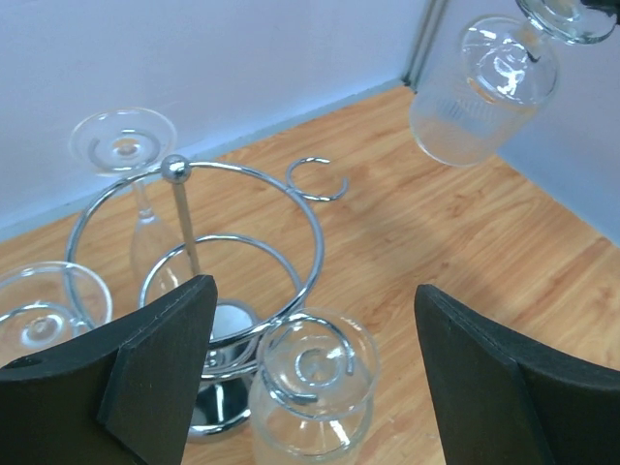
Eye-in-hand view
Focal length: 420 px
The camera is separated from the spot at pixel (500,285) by 552 mm.
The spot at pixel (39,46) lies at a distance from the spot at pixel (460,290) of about 548 mm.
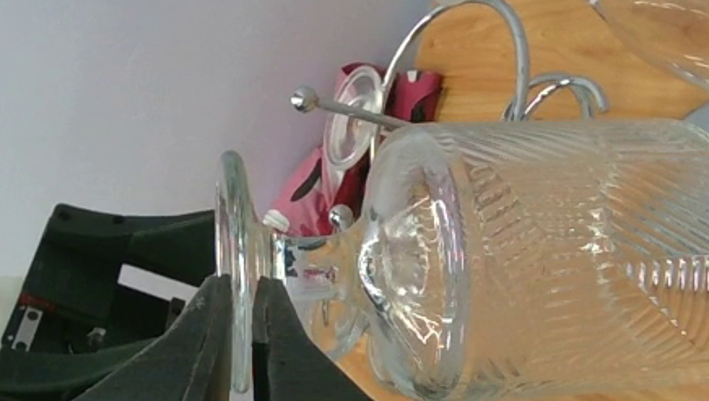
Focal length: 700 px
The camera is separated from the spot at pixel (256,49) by 902 mm.
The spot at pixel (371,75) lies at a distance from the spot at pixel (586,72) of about 305 mm.
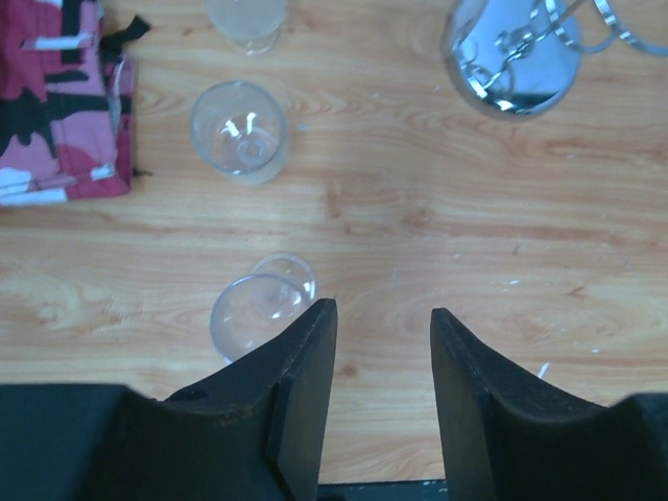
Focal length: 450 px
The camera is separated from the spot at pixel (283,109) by 451 mm.
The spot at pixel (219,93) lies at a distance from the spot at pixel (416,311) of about 281 mm.
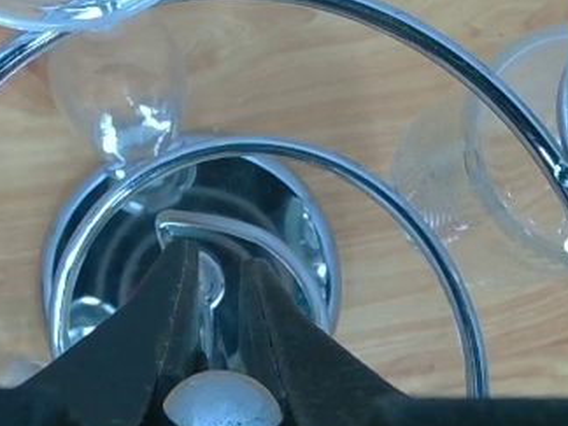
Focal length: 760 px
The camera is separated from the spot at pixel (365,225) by 390 mm.
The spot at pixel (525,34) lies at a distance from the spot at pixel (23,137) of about 269 mm.
